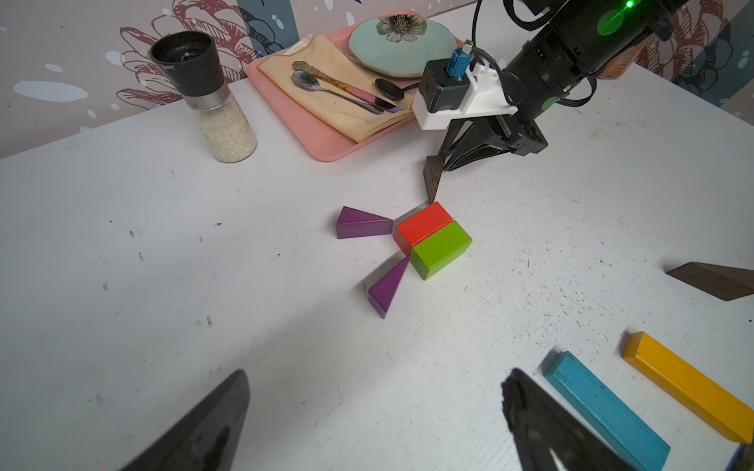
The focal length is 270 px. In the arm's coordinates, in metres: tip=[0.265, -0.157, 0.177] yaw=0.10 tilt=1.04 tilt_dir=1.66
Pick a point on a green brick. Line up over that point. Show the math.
Green brick: at (449, 242)
Spot straight below the gripper: (370, 399)
Error right in the picture ≈ 0.082 m
Error up in the picture ≈ 0.134 m
Picture right, in the arm's axes = (cos(yaw), sin(yaw)) = (cos(0.10), sin(0.10)) = (0.995, 0.100)
Picture up, in the arm's axes = (-sin(yaw), cos(yaw)) = (-0.100, 0.995)
Move = error right * picture right + error up * picture up = 0.082 * (0.995, 0.100) + 0.134 * (-0.100, 0.995) = (0.068, 0.142) m
Target = tip + move = (0.265, -0.157) + (0.068, 0.142) = (0.333, -0.015) m
Length of the move = sqrt(0.068^2 + 0.142^2) = 0.157 m
Lined up already (within 0.02 m)? 0.157 >= 0.02, so no
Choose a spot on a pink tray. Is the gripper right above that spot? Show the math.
Pink tray: at (328, 146)
Spot straight below the gripper: (370, 399)
Error right in the picture ≈ -0.064 m
Error up in the picture ≈ 0.294 m
Picture right, in the arm's axes = (cos(yaw), sin(yaw)) = (cos(0.10), sin(0.10)) = (0.995, 0.100)
Picture up, in the arm's axes = (-sin(yaw), cos(yaw)) = (-0.100, 0.995)
Move = error right * picture right + error up * picture up = -0.064 * (0.995, 0.100) + 0.294 * (-0.100, 0.995) = (-0.093, 0.286) m
Target = tip + move = (0.265, -0.157) + (-0.093, 0.286) = (0.172, 0.129) m
Length of the move = sqrt((-0.093)^2 + 0.286^2) = 0.301 m
Lined up (within 0.02 m)? 0.301 >= 0.02, so no
